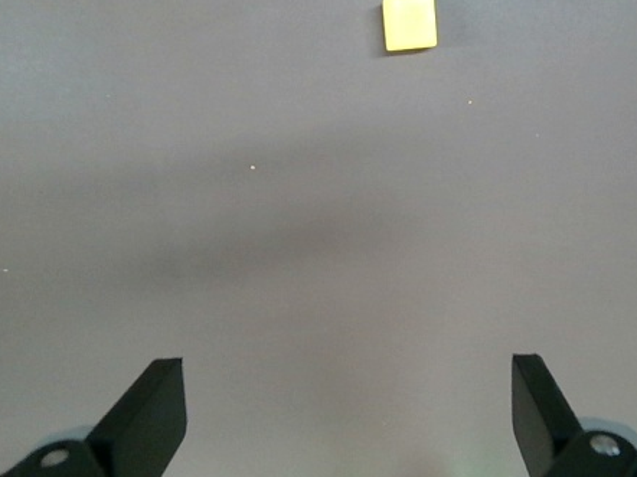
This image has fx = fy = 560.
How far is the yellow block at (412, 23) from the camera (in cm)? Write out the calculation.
Physical span ≈ 5.1 cm
Edge pixels: (383, 26), (436, 21)
Span in pixels = √((436 − 383)² + (26 − 21)²) = 53 px
Distance = focal length × physical span / span in pixels = 560 × 5.1 / 53 = 53.9 cm
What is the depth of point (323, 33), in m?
0.58
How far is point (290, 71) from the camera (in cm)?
58.9
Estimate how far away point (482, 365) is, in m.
0.65
